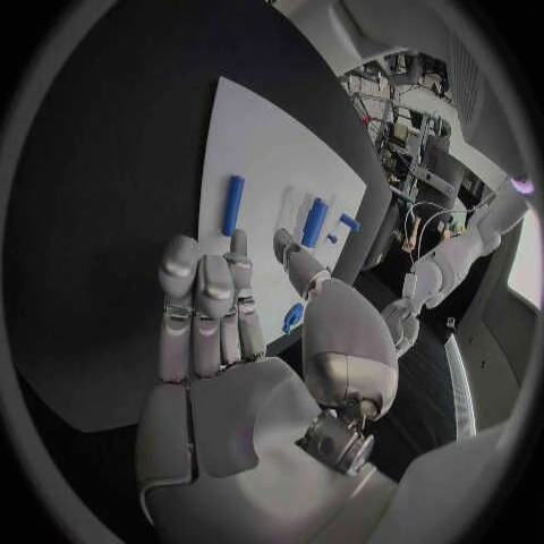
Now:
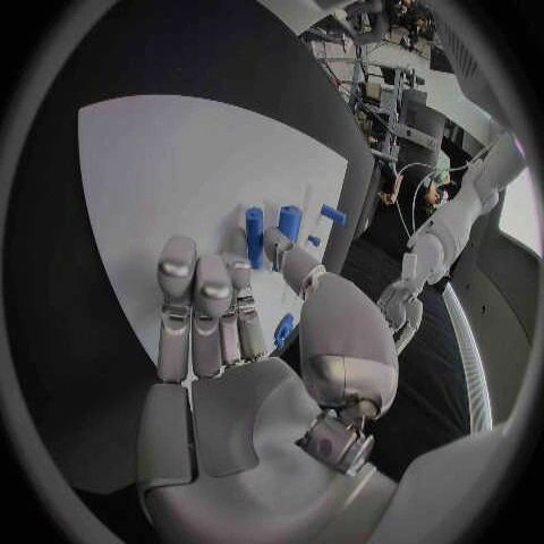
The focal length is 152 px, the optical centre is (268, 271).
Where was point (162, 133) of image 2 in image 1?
[256, 119]
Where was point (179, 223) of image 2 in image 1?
[251, 178]
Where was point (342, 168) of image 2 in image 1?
[361, 189]
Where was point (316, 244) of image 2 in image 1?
[334, 241]
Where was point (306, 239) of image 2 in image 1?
[325, 237]
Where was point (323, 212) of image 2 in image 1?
[342, 219]
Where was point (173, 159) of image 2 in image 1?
[259, 137]
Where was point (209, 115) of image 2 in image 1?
[282, 120]
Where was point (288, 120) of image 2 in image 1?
[326, 140]
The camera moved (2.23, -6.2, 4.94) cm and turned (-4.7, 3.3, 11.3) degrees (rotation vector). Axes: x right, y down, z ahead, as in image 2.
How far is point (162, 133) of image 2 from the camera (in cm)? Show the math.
In image 1: (256, 119)
Lens distortion: too large to triangulate
Depth: about 6.8 cm
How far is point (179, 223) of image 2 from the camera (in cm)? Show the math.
In image 1: (251, 178)
Lens distortion: too large to triangulate
Depth: about 10.2 cm
